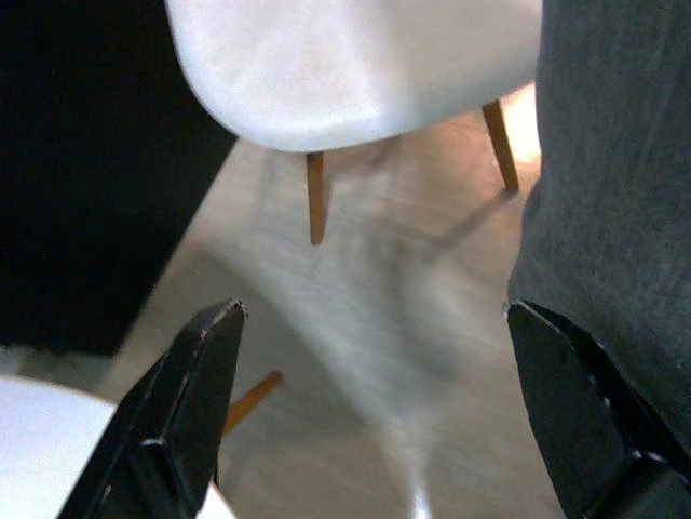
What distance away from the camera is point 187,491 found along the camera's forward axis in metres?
0.075

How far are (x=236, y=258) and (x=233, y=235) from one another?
5.4 cm

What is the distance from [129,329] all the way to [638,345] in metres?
0.925

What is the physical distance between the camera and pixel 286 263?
82.3 cm

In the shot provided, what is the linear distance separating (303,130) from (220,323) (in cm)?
34.7

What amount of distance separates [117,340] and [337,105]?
27.24 inches

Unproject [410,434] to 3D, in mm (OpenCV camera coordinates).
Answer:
(93, 265, 664)

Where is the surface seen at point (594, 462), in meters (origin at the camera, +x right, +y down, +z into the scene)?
(0.042, 0.035, 0.075)

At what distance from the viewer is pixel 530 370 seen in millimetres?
102

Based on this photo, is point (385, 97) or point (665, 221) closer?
point (665, 221)

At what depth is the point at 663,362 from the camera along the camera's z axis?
0.274 feet

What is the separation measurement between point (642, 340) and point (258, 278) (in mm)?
764

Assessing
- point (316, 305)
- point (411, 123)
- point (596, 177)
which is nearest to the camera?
point (596, 177)

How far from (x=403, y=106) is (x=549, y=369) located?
13.14 inches

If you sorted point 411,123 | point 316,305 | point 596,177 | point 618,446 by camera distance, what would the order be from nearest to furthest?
point 618,446
point 596,177
point 411,123
point 316,305

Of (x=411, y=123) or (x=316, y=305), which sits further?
(x=316, y=305)

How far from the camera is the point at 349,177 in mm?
839

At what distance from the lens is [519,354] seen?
10.9 centimetres

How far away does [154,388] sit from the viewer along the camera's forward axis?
0.075m

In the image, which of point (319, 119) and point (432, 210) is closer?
point (319, 119)

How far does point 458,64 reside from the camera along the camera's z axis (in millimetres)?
379

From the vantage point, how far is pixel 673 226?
7.8 centimetres

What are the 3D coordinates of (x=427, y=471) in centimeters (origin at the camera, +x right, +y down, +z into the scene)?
(11.4, 31.3, 64.4)
